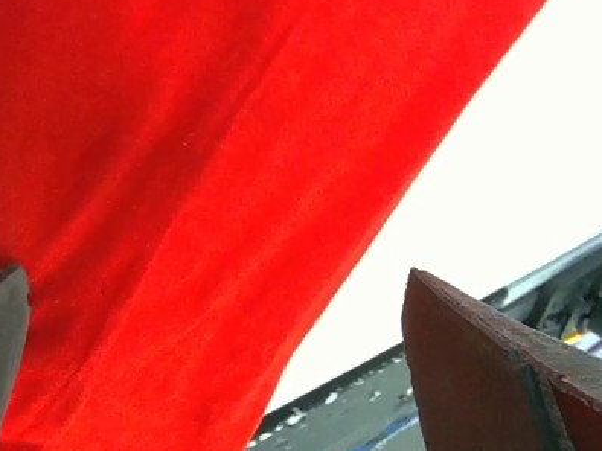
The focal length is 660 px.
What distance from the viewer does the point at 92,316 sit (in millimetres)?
160

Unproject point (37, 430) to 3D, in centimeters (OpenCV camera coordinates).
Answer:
(-6.9, 5.4, 16.6)

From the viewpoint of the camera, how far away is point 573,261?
1.577 feet

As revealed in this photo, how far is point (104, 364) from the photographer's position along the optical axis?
17.0 centimetres

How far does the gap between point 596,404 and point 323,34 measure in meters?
0.116

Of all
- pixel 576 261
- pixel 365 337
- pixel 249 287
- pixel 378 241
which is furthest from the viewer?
pixel 576 261

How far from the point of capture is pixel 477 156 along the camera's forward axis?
0.286 metres

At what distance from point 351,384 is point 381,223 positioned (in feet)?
0.395

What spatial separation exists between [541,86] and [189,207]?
0.627 feet

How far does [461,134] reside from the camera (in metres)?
0.265

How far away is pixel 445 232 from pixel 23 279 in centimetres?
20.6

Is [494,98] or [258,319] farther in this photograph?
[494,98]

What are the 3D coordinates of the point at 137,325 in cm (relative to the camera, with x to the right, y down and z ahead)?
(-4.4, 2.7, 17.3)

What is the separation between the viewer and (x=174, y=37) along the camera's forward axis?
0.460 feet

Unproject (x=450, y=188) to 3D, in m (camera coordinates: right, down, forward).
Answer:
(0.061, -0.016, 0.284)

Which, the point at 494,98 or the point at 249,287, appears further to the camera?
the point at 494,98

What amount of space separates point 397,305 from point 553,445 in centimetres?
22.0

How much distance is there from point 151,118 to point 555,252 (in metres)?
0.352

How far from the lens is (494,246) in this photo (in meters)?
0.355

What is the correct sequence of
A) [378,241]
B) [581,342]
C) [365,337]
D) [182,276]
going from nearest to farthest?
[182,276]
[378,241]
[365,337]
[581,342]

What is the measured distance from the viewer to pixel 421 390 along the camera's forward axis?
0.139m

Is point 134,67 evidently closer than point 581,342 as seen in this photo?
Yes

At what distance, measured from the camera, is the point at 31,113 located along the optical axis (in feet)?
0.410
